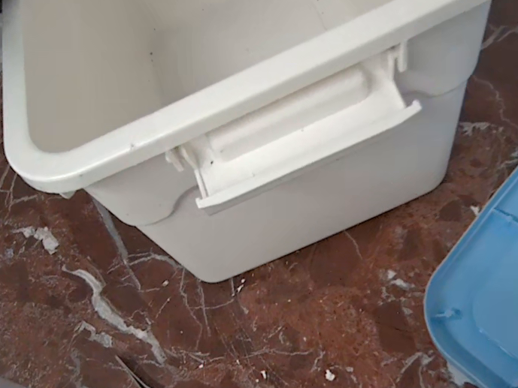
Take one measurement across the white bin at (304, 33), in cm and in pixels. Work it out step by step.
Actual size ~ 23.1 cm
Edge pixels: (4, 33), (483, 33)
Size in the image = 483 - 4 = 479 px
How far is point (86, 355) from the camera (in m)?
0.37
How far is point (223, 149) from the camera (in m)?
0.23
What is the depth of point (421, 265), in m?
0.33
